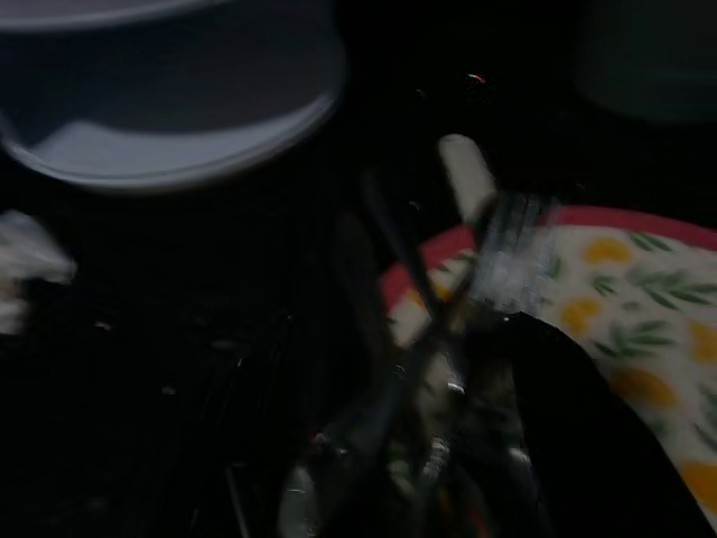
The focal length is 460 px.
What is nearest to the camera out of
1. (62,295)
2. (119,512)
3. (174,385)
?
(119,512)

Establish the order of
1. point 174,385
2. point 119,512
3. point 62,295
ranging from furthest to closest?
point 62,295, point 174,385, point 119,512

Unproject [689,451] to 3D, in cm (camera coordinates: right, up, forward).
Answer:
(11.2, -6.3, 15.6)

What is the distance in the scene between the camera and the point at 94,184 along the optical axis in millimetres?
263

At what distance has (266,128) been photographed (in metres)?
0.27

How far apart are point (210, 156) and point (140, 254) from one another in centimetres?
6.8

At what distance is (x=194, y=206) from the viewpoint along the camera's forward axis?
0.855ft

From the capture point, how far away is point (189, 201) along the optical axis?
10.38 inches

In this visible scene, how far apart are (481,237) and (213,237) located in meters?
0.14

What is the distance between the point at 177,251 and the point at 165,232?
1.8cm

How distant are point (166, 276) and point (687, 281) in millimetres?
240

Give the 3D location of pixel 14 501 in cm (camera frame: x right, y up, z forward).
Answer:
(-12.8, -8.6, 16.6)

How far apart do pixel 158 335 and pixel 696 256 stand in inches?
9.47

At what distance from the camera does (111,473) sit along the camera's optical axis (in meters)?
0.17

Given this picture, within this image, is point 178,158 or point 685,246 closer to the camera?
point 685,246

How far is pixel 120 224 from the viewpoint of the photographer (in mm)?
254

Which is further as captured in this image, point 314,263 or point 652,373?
point 314,263

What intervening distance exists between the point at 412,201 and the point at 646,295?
0.390 feet

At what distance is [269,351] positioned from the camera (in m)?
0.09

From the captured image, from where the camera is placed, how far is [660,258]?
200 millimetres

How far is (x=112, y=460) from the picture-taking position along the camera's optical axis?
0.563 feet

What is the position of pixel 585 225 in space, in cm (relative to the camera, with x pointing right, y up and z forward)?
(10.2, 1.9, 21.1)
